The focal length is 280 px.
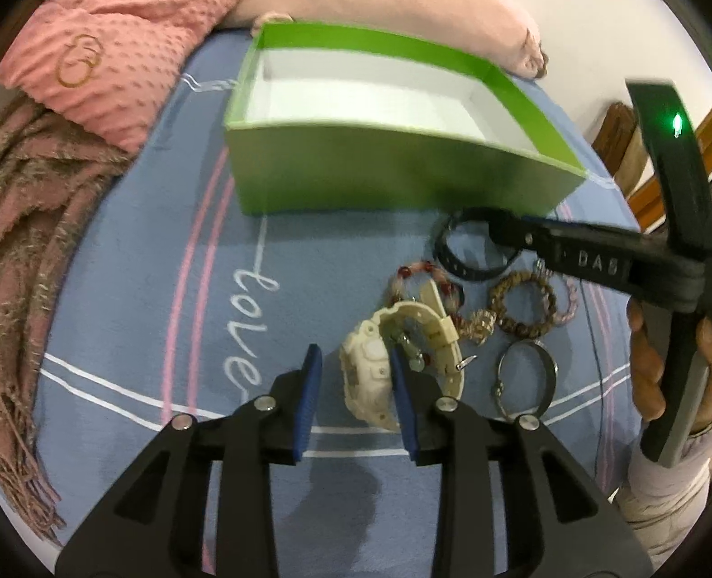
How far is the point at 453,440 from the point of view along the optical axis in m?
0.061

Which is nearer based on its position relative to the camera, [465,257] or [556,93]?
[465,257]

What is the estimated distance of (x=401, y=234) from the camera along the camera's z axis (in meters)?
0.185

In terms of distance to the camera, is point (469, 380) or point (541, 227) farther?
point (469, 380)

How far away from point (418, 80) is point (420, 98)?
27 mm

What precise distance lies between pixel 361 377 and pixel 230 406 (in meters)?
0.079

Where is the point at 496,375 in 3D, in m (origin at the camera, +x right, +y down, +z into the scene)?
(0.092, 0.057, 0.160)

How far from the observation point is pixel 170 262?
144mm

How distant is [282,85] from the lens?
230 mm

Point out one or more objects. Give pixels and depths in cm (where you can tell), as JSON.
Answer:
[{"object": "cream watch", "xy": [382, 368], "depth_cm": 9.7}, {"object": "black watch", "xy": [472, 256], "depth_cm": 19.1}, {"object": "pale pink bead bracelet", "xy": [571, 301]}, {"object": "red bead bracelet", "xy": [422, 279]}]

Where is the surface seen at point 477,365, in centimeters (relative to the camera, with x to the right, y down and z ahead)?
(7.7, 4.9, 16.1)

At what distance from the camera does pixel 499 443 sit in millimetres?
62

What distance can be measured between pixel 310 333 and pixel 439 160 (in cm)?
12.4

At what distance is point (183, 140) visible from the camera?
180mm

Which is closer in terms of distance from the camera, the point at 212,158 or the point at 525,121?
the point at 212,158

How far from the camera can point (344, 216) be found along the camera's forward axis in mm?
181

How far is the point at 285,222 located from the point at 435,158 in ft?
0.331

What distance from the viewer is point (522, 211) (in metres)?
0.212
